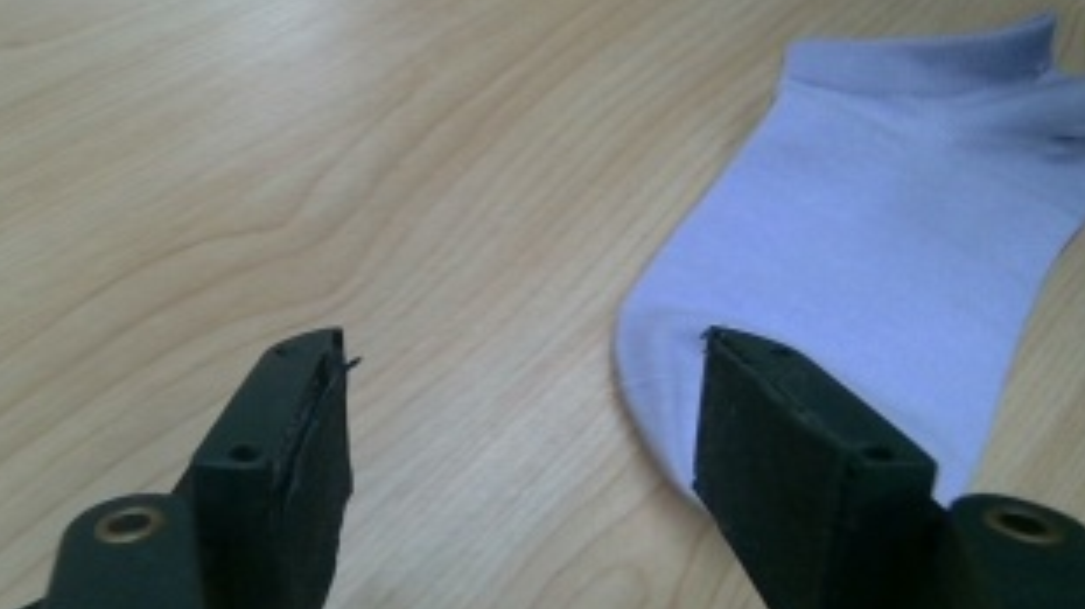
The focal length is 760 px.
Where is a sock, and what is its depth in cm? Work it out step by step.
Position in the image: (862, 246)
Edges: (721, 179), (1015, 334)
Span in pixels = √((1015 - 721)² + (334 - 179)²) = 332 px
Actual span ≈ 8.0 cm
Depth = focal length · actual span / span in pixels = 760 · 8.0 / 332 = 18.3 cm
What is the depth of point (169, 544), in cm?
6.5
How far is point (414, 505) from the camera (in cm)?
15.8
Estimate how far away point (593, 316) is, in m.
0.183
